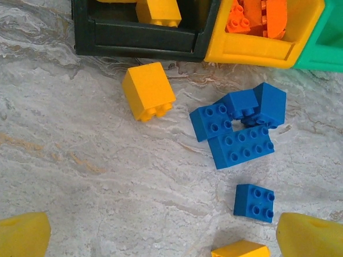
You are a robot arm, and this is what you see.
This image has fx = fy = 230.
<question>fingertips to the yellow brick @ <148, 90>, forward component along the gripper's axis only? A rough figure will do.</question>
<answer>0.12 meters</answer>
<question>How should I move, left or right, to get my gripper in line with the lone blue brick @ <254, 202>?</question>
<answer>Right</answer>
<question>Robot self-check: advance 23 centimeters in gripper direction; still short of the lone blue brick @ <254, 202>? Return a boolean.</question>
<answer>False</answer>
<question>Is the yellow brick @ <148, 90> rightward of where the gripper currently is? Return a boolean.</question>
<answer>False</answer>
